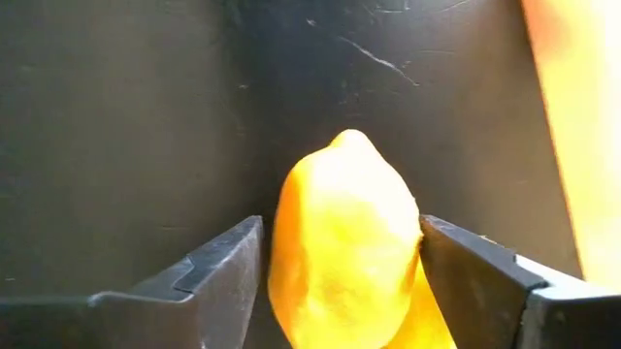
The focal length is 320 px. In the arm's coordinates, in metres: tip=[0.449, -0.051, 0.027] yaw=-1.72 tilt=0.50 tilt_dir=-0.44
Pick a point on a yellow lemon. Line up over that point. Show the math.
Yellow lemon: at (344, 243)
Spot straight below the gripper: (346, 229)
Error right in the image ~ -0.004 m
Error up in the image ~ -0.004 m
Image right, in the arm's axes = (cos(yaw), sin(yaw)) = (cos(-1.72), sin(-1.72)) = (-0.149, -0.989)
Image up, in the arm's axes = (-sin(yaw), cos(yaw)) = (0.989, -0.149)
Move = error right * image right + error up * image up = -0.004 * (-0.149, -0.989) + (-0.004) * (0.989, -0.149) = (-0.003, 0.005) m
Goal = tip + move = (0.449, -0.051) + (-0.003, 0.005) = (0.446, -0.046) m
Length of the move = sqrt((-0.003)**2 + 0.005**2) = 0.006 m
Lined up to begin with (within 0.02 m)? 0.006 < 0.02, so yes
